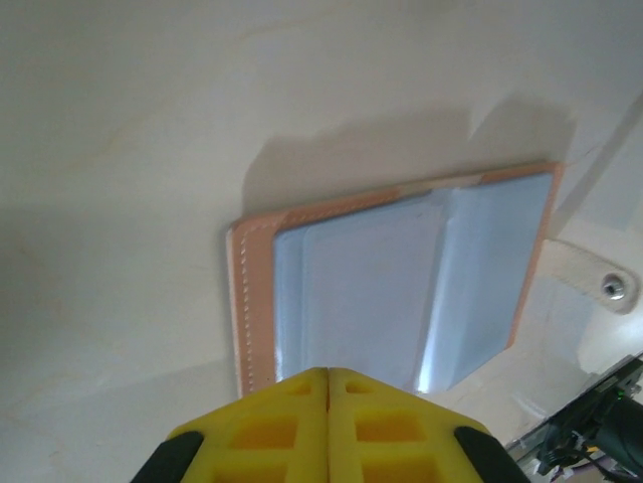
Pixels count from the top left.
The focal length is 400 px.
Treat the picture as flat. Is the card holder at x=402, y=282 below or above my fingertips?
Above.
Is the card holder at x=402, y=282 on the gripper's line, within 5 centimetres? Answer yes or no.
Yes.
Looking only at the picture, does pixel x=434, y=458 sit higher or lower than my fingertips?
Lower.
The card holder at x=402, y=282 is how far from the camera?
About 14.7 centimetres.
